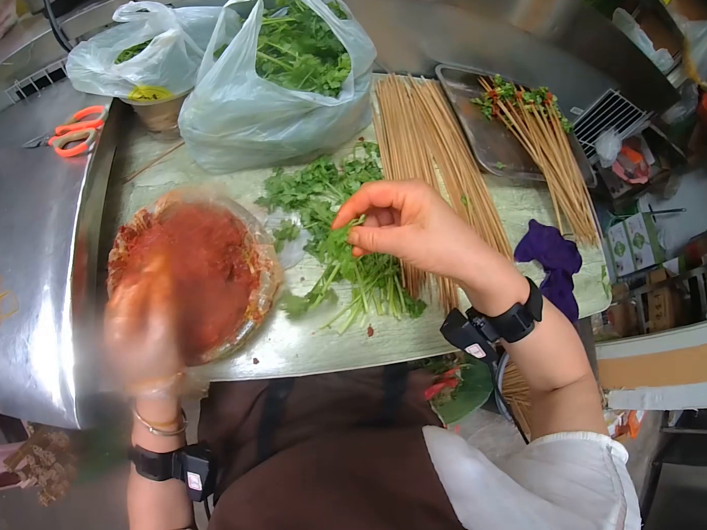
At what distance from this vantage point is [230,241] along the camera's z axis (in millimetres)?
367

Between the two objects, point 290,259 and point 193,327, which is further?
point 290,259

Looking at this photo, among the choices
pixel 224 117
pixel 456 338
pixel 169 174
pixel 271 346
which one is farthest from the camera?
pixel 169 174

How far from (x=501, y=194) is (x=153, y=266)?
553 mm

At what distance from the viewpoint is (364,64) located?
0.34 m

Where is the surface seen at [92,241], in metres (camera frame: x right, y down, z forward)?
(-0.331, -0.035, 0.295)

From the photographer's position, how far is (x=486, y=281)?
23.7cm

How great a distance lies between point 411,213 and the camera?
24.2 cm

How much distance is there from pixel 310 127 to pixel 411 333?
309 millimetres

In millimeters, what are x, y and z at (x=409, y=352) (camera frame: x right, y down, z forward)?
(77, 118, 411)

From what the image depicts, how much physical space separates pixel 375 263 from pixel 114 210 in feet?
1.35

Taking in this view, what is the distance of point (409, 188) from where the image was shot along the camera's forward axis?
241 millimetres

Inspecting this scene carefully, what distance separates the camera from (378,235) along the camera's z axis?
25.6cm

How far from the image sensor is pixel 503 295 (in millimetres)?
243

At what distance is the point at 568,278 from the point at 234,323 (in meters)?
0.55

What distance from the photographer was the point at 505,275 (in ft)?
0.78

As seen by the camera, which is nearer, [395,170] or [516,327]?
[516,327]

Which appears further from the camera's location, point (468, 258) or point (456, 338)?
point (456, 338)

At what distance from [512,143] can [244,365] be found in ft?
2.21

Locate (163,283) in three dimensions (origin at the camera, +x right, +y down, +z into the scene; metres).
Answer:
(-0.158, 0.014, 0.225)

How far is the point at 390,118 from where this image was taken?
0.51 m

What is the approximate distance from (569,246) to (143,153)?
791mm

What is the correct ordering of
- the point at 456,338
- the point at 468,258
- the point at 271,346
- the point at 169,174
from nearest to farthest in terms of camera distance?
the point at 468,258 → the point at 456,338 → the point at 271,346 → the point at 169,174
